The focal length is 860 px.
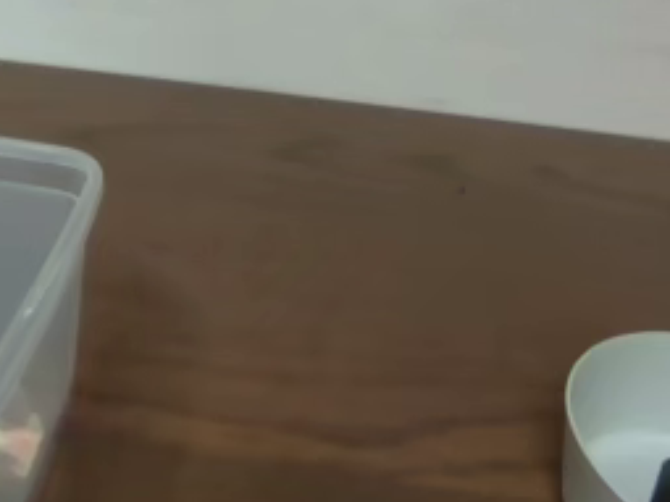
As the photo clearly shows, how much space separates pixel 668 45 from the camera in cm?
60.2

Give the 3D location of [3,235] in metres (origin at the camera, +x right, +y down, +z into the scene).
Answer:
(-0.127, -0.006, 0.313)

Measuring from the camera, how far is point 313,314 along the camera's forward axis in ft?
1.32

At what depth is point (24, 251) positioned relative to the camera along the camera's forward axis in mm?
315

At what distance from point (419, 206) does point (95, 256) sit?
191 mm

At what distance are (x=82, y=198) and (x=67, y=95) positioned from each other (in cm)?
30.2

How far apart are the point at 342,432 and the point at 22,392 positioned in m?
0.14

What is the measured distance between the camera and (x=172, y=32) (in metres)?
0.58

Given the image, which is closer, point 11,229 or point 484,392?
point 11,229

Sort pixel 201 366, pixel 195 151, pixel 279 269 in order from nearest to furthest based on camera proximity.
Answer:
pixel 201 366, pixel 279 269, pixel 195 151

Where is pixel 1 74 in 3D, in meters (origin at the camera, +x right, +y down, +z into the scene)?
(-0.235, -0.124, 0.570)

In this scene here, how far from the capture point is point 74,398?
33.3cm

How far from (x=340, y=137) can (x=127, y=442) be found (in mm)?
297

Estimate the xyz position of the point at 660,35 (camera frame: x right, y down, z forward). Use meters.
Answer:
(0.216, -0.146, 0.597)

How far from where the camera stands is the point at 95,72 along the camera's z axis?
593 millimetres

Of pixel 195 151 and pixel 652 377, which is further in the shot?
pixel 195 151

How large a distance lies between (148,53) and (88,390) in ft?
1.05

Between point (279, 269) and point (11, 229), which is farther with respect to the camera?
point (279, 269)

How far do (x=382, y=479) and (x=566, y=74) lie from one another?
378 mm

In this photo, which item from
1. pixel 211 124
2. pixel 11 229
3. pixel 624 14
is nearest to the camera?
pixel 11 229

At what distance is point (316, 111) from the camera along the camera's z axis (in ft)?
1.94

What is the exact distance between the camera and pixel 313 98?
61.1cm

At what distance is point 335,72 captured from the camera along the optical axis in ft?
1.98
